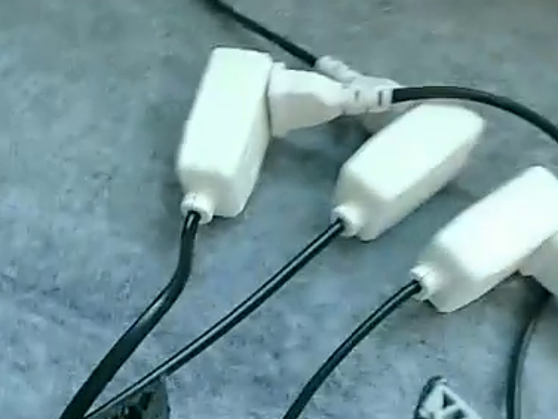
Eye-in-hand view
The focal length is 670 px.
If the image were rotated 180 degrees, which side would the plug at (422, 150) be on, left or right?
left

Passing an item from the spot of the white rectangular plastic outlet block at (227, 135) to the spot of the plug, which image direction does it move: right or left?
right

